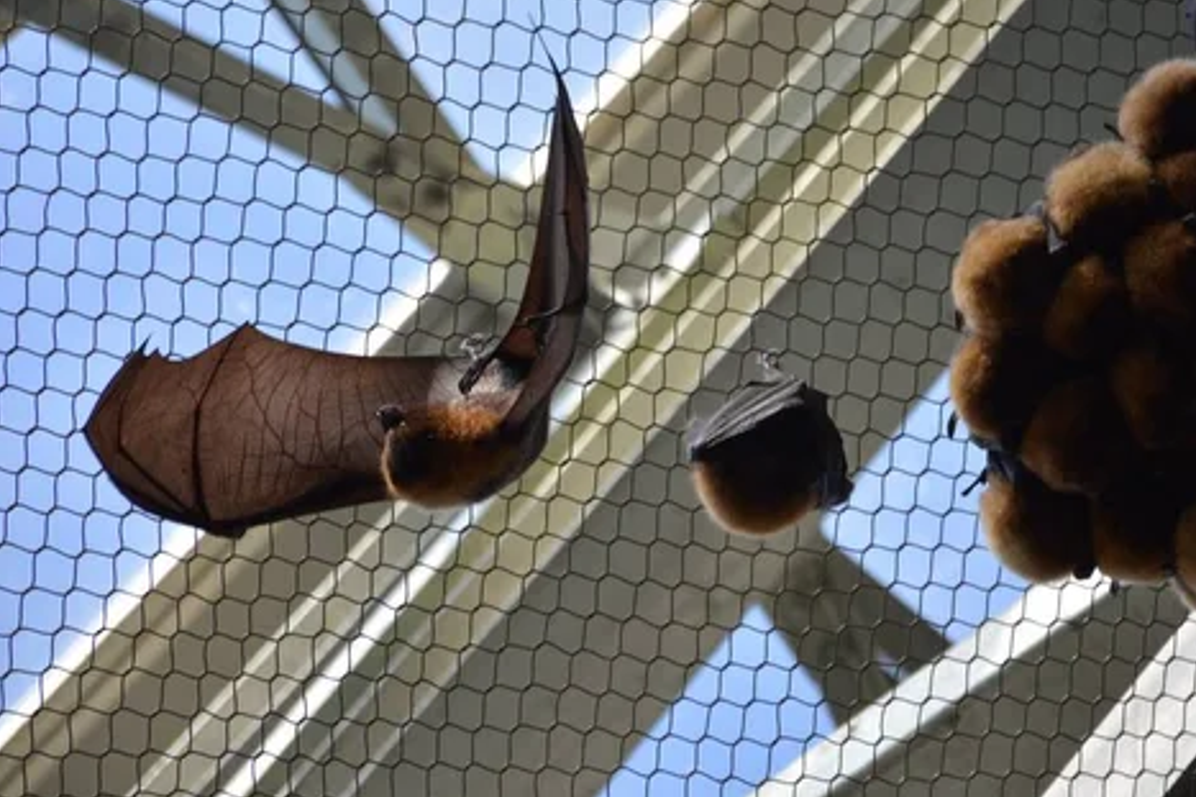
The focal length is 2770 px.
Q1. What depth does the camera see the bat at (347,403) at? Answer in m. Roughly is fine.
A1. 2.4 meters

